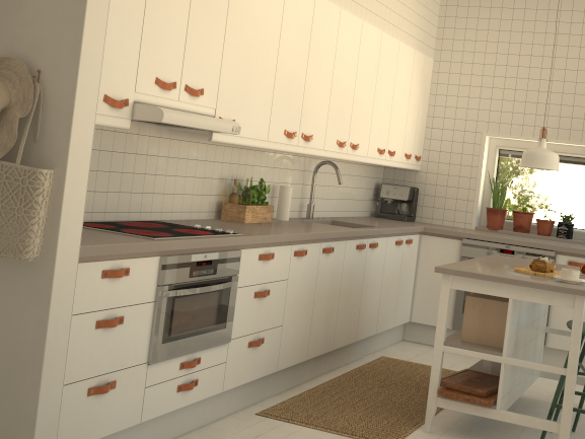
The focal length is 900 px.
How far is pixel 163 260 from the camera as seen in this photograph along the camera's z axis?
3.75 metres

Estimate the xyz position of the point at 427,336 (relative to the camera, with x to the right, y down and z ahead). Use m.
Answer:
(1.07, 0.92, 7.14)

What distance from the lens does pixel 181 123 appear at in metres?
3.89

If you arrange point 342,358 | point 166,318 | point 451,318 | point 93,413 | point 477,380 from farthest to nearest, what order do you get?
point 451,318 > point 342,358 > point 477,380 > point 166,318 > point 93,413

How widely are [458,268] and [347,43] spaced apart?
187 cm

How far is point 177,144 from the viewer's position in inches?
188

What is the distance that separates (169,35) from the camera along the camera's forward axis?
3.98 m

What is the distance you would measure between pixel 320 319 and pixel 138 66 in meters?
2.22

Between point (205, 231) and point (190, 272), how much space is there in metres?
0.38

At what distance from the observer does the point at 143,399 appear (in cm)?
380

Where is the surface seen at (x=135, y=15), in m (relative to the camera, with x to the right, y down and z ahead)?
(-0.65, -0.85, 3.73)

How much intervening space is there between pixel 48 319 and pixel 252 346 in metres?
1.69

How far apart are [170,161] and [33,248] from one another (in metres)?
1.75

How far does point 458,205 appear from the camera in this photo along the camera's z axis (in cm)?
753

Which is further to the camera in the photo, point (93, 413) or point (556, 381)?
point (556, 381)

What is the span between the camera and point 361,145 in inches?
248

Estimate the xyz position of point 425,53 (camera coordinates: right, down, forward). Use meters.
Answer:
(1.11, -1.38, 7.38)

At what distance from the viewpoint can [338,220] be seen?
6515 millimetres

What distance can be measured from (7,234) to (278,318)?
2.07 meters

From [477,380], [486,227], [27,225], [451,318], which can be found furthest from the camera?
[486,227]

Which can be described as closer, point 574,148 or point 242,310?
point 242,310

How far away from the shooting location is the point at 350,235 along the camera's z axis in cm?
562

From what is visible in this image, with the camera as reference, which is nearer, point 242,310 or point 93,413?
point 93,413
